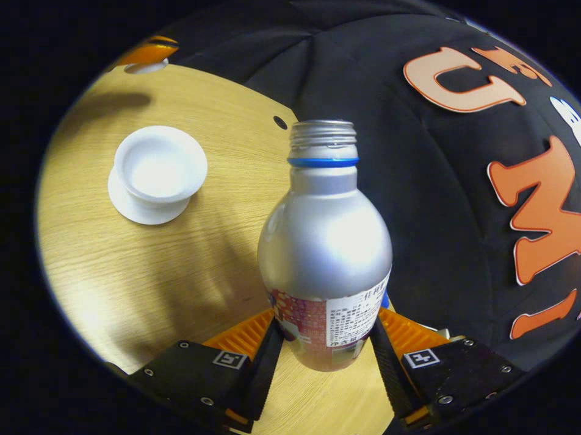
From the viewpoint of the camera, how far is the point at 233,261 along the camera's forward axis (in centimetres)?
21.6

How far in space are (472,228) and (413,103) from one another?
352 millimetres

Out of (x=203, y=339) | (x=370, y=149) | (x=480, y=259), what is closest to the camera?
(x=203, y=339)

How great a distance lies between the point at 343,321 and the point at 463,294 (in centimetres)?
45.7

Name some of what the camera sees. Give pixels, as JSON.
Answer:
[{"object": "desk", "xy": [133, 272]}]

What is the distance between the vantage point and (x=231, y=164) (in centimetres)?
28.9

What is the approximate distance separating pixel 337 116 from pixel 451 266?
1.700 feet

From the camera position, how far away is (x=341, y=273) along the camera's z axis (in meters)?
0.065

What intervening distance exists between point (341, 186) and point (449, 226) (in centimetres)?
39.5

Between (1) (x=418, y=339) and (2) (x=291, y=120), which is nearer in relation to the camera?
(1) (x=418, y=339)

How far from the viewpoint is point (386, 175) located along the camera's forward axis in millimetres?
402

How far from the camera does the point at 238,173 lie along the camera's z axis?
291mm

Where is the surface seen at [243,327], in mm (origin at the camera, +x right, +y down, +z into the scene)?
(-33, 76, 102)

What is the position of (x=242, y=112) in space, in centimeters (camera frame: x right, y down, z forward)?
(-12.1, -26.9, 37.9)

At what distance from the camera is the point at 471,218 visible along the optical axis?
274 mm

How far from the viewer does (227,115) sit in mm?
335

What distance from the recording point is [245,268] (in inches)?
8.67

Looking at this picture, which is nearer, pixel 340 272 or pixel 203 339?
pixel 340 272
